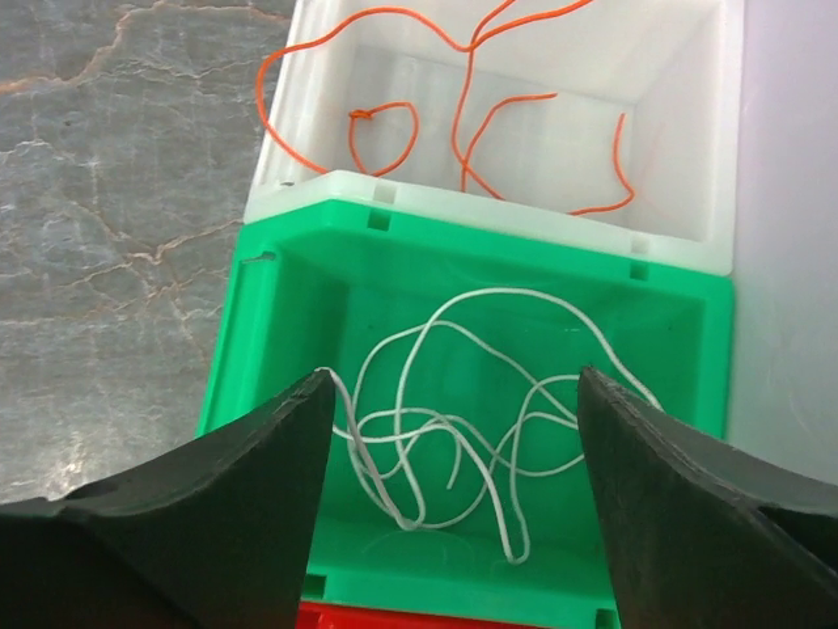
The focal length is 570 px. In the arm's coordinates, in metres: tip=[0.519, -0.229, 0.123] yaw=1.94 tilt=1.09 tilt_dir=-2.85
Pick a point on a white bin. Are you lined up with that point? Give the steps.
White bin: at (637, 59)
Spot straight below the gripper: (421, 401)
Offset right in the image ≈ 0.098 m
Offset up in the image ≈ 0.160 m
Image right, in the arm's axes = (cos(yaw), sin(yaw)) = (cos(1.94), sin(1.94)) = (-0.361, 0.933)
Image up, in the arm's axes = (-sin(yaw), cos(yaw)) = (-0.933, -0.361)
Move = offset right × image right + offset up × image up = 0.098 × (-0.361, 0.933) + 0.160 × (-0.933, -0.361) = (-0.185, 0.034) m
Target = tip + move = (0.519, -0.229) + (-0.185, 0.034) = (0.334, -0.195) m
Distance to move = √((-0.185)² + 0.034²) = 0.188 m
Lined up (within 0.02 m)? 0.188 ≥ 0.02, so no
